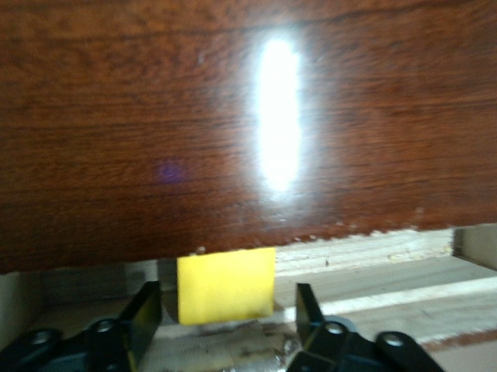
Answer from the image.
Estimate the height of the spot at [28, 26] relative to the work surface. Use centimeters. Its height is 0.0 centimeters.
